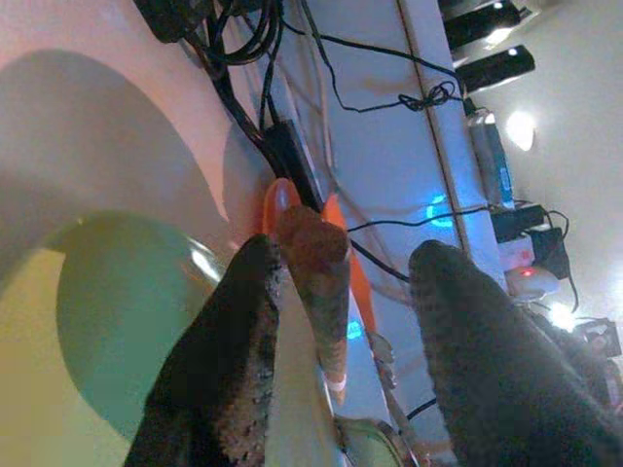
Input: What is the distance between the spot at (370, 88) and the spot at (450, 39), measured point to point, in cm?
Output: 12.7cm
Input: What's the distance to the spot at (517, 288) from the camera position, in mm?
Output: 549mm
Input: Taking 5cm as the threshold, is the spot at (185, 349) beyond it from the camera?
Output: yes
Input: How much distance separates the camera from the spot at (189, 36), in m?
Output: 0.292m
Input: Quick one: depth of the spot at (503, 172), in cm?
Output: 46.0cm
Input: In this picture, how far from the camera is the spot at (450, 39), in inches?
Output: 19.9in
